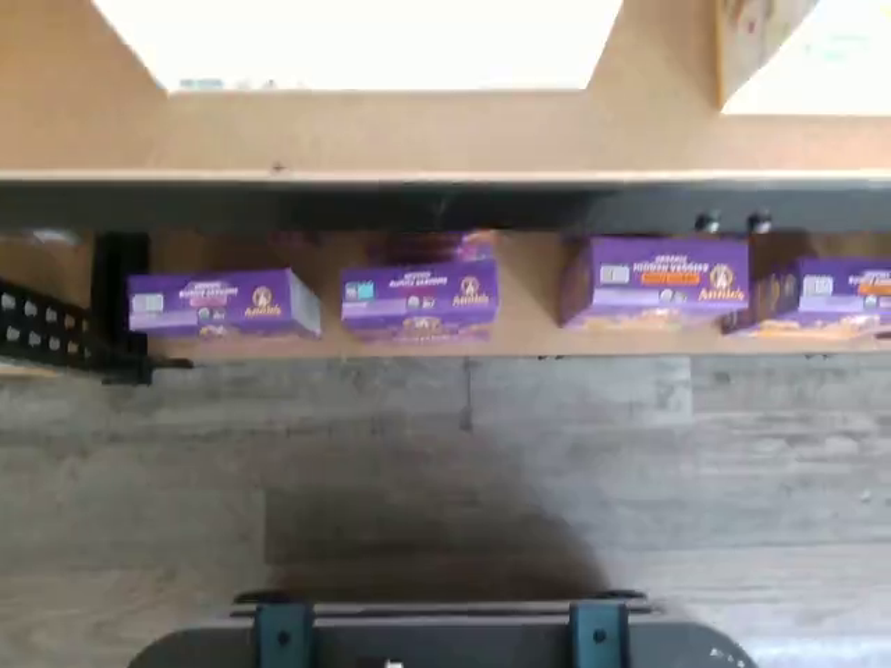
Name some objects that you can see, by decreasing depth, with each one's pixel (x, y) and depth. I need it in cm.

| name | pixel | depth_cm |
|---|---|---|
| black metal bracket | [121, 355] | 90.0 |
| purple snack box | [397, 248] | 89.5 |
| purple snack box | [809, 298] | 75.8 |
| purple snack box | [611, 283] | 75.2 |
| purple snack box | [440, 302] | 74.8 |
| purple snack box | [267, 301] | 74.4 |
| black metal bracket | [38, 330] | 73.3 |
| white box | [185, 45] | 25.2 |
| white box | [833, 57] | 24.4 |

